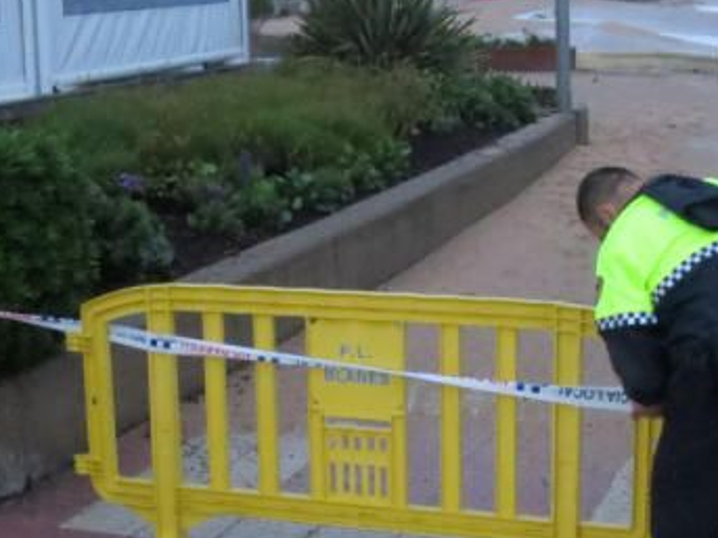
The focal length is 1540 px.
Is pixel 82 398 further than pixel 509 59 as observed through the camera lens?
No

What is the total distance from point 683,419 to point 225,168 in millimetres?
6043

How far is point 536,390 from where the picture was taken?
4.56 m

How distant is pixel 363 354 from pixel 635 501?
3.18 ft

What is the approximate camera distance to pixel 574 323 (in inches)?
183

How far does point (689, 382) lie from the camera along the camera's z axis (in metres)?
3.90

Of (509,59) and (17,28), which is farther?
(509,59)

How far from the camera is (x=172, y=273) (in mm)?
7948

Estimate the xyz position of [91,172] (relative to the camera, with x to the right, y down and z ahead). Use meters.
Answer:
(-1.37, -0.49, 7.93)

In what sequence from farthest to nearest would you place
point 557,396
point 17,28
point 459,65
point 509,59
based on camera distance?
point 509,59 → point 459,65 → point 17,28 → point 557,396

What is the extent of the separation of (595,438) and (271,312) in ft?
8.05

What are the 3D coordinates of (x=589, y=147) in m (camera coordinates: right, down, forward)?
(2.65, -1.39, 17.78)

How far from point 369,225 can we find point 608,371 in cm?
230

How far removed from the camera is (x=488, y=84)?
638 inches

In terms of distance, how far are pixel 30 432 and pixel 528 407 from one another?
2430mm

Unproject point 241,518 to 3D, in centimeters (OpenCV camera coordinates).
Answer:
(-44, 94, 581)

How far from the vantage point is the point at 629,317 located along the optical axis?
13.1 ft

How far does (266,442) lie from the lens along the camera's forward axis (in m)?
5.20

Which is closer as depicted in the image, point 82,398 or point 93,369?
point 93,369

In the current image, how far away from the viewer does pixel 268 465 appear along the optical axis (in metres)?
5.16

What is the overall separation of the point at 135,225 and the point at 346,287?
2.10 metres

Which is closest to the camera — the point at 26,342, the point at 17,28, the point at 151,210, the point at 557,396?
the point at 557,396

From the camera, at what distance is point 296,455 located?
666cm
